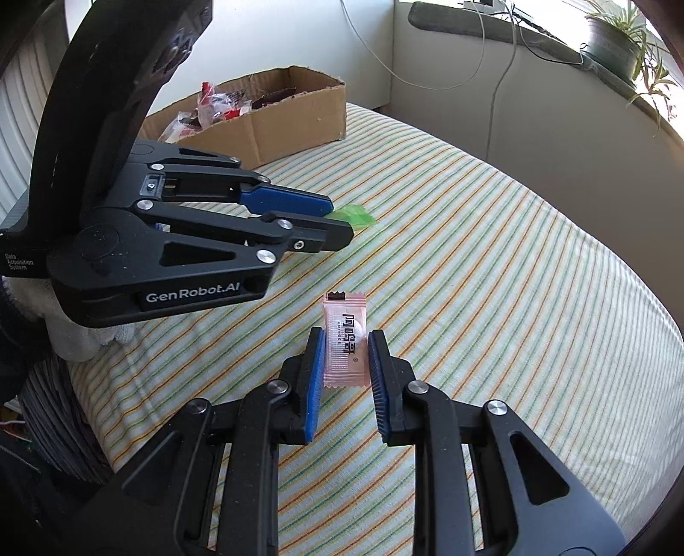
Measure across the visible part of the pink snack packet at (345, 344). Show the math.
Actual size ≈ 4.5 cm
Endpoints: (345, 293), (346, 386)
Size in the image = √((346 - 345)² + (386 - 293)²) = 93 px
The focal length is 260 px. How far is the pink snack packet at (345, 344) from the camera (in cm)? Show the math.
Depth = focal length · actual size / size in the image = 260 · 4.5 / 93 = 12.6 cm
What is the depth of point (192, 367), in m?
0.127
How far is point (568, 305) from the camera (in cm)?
14.0
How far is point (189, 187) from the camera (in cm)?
12.0
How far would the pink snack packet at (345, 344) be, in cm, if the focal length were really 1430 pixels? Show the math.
Depth = focal length · actual size / size in the image = 1430 · 4.5 / 93 = 69.2 cm
